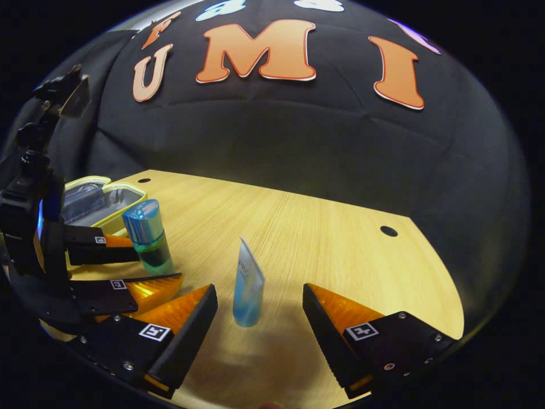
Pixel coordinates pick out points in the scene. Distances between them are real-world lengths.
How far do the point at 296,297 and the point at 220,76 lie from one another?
607 millimetres

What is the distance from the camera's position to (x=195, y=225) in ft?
1.149

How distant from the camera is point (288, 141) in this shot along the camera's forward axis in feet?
1.516

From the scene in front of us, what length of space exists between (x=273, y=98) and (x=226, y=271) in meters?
0.457

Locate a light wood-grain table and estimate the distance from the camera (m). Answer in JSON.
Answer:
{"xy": [324, 228], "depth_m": 0.386}

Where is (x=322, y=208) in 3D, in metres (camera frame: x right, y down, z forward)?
(0.134, 0.011, 0.476)

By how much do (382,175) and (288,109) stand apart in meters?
0.321

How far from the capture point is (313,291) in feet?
0.433

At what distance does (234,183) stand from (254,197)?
0.422 ft

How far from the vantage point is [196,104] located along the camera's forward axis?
0.449m

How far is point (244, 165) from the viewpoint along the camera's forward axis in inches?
21.26

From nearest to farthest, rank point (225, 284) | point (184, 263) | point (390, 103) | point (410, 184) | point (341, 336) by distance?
point (341, 336)
point (225, 284)
point (184, 263)
point (390, 103)
point (410, 184)

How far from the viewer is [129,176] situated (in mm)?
586

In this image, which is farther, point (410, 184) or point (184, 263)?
point (410, 184)

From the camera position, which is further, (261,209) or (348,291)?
(261,209)

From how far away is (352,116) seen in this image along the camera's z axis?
14.80 inches

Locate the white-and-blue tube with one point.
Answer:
(248, 287)

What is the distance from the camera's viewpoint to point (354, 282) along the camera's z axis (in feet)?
0.797

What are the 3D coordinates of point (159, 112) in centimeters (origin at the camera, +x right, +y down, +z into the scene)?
(-39.3, -38.1, 48.1)
